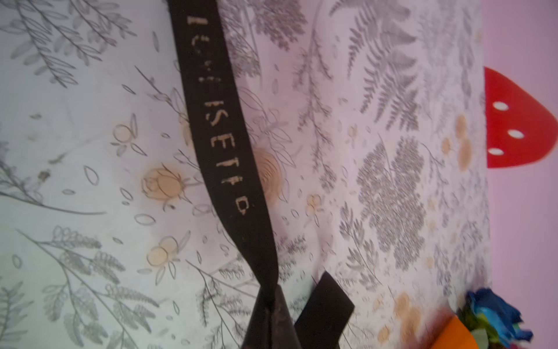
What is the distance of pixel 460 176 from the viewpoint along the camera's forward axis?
26.6cm

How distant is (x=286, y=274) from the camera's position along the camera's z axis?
0.15 metres

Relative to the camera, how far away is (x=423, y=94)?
20.6 cm

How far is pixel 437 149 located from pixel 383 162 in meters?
0.10

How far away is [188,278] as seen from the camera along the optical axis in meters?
0.12

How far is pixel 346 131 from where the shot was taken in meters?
0.16

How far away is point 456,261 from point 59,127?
44.6cm

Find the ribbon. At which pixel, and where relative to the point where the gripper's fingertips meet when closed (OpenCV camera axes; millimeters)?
[217, 121], offset (-31, -84, 19)

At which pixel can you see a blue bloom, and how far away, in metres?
(494, 314), 0.287 metres

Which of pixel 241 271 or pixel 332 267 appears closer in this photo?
pixel 241 271

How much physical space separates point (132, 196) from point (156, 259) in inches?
1.41

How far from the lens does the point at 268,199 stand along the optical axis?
5.42 inches

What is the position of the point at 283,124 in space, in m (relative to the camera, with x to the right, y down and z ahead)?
(0.009, -0.038, 0.137)

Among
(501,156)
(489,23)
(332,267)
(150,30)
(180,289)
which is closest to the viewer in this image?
(150,30)

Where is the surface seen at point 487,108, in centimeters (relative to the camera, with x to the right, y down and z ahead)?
(32.8, -10.7, 29.6)

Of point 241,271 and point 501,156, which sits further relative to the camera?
point 501,156

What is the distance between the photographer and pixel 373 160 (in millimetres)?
183

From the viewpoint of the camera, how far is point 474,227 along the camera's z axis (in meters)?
0.31

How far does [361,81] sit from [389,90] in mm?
38
